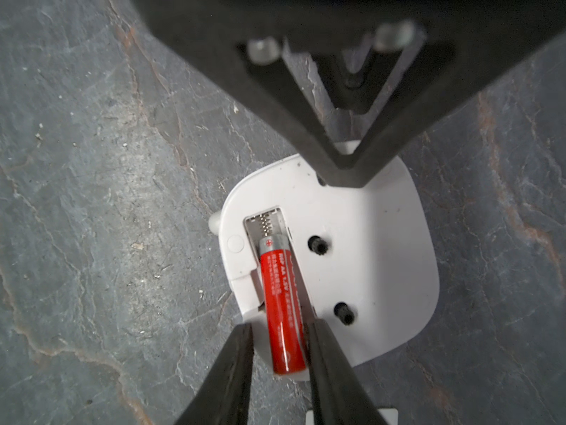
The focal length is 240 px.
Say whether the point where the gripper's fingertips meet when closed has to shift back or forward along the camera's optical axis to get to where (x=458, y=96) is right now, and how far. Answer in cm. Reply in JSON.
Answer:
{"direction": "back", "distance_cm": 4.7}

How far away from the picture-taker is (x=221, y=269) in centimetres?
13.6

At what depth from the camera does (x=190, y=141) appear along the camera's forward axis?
0.130 meters

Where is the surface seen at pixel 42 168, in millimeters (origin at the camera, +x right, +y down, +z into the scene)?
(-128, -22, 125)

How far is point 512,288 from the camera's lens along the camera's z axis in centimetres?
15.4

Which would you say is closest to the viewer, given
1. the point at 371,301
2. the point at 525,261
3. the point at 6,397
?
the point at 371,301

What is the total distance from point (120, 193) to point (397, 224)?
143 mm

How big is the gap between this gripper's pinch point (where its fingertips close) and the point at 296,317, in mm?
10

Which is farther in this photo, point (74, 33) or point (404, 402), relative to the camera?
point (404, 402)

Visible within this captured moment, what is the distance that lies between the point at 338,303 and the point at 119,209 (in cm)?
12.3

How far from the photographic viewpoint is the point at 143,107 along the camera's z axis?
0.127 m

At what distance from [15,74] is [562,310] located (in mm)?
348

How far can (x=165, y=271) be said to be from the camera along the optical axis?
13.4cm

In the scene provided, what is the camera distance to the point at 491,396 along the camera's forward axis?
158 millimetres

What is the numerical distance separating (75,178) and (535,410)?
312mm

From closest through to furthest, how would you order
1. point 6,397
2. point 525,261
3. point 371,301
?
point 371,301 → point 6,397 → point 525,261

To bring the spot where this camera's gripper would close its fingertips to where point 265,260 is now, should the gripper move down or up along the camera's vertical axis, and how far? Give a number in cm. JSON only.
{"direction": "up", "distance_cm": 2.9}

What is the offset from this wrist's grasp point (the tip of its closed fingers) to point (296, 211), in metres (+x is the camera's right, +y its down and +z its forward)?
(0.006, -0.048, 0.007)

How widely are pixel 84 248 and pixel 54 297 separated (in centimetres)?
3.0

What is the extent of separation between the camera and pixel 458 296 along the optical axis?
15.1 cm

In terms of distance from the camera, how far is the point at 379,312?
10.9cm

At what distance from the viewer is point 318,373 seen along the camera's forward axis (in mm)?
77

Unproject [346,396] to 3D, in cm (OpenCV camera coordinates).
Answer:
(1.7, 4.5, 6.4)

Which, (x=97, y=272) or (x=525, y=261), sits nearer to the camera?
(x=97, y=272)

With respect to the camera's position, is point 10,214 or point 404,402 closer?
point 10,214

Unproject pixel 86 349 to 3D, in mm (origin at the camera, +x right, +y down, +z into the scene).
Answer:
(-109, 71, 133)

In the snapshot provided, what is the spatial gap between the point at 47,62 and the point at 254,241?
14.1cm
